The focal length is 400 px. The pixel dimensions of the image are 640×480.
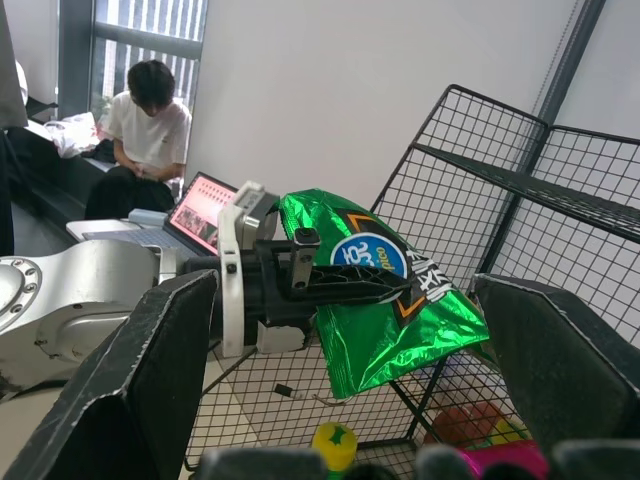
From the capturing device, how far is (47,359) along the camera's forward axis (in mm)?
206

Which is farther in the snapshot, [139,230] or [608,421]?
[139,230]

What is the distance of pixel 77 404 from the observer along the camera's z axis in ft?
0.186

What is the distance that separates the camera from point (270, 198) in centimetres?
25.2

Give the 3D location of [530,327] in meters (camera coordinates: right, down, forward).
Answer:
(0.043, 0.017, 0.079)

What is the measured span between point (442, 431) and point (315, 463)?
48.4 cm

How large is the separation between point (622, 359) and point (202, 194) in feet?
3.610

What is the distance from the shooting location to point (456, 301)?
0.680ft

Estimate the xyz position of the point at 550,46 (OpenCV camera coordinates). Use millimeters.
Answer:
(439, -362, 729)

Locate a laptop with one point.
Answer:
(199,214)

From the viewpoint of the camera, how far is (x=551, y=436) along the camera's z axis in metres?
0.072

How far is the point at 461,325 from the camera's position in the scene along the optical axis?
19.9cm

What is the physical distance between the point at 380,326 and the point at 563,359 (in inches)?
5.58

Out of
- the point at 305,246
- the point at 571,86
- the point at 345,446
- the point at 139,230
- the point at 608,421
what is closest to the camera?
the point at 608,421

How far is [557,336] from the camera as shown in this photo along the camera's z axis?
7.1 centimetres

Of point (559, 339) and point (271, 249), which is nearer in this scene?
point (559, 339)

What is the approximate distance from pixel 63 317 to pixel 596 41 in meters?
0.886

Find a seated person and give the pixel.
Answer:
[144, 136]

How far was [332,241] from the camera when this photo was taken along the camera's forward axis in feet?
0.769
